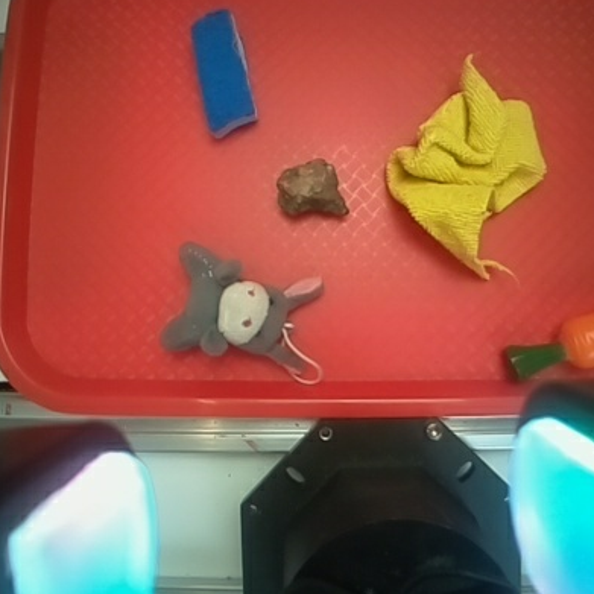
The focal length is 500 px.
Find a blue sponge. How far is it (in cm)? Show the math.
Location: (224, 72)
Edge pixels: (198, 77), (246, 68)
Size in the image = sqrt((246 - 198)^2 + (77 - 68)^2) = 49 px
True size: about 3.1 cm
Depth = focal length * true size / size in the image = 500 * 3.1 / 49 = 31.6 cm
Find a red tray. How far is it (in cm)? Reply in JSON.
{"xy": [333, 388], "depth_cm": 29.5}
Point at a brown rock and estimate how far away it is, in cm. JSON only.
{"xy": [312, 190], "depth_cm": 29.6}
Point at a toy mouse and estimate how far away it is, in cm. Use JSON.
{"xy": [236, 312], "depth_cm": 27.9}
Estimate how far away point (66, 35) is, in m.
0.316
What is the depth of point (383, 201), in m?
0.312
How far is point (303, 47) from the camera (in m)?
0.318
